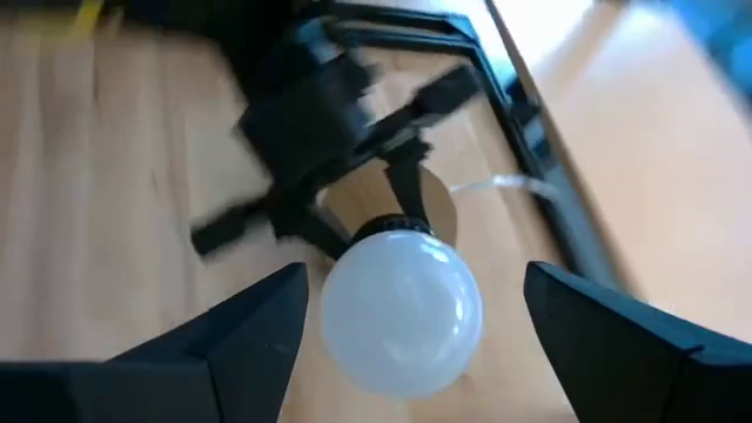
> Would you mind estimating how wide the bulb at (401, 297) is? I need it in centimeters.
For the bulb at (401, 297), the width is 6.0 centimetres.
> Let me know the depth of the bulb at (401, 297). I need it in centimeters.
Relative to the camera, the bulb at (401, 297) sits at a depth of 14.2 centimetres.
